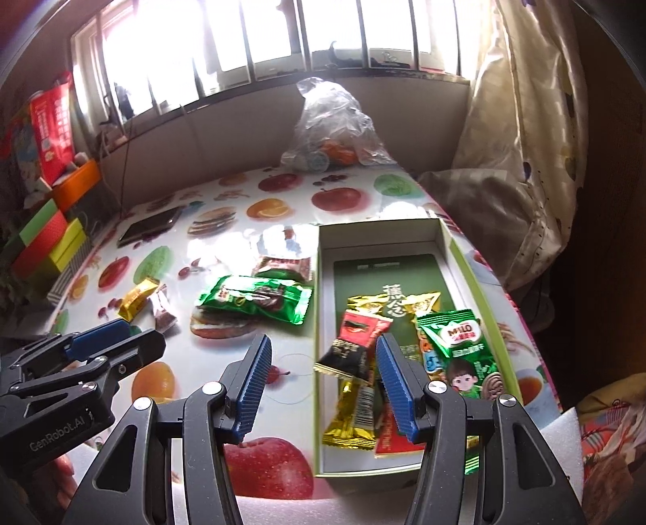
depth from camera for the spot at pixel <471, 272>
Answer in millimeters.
201

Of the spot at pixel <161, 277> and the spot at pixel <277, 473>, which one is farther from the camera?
spot at pixel <161, 277>

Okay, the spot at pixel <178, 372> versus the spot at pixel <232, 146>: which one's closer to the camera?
spot at pixel <178, 372>

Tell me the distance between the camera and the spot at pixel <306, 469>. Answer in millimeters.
141

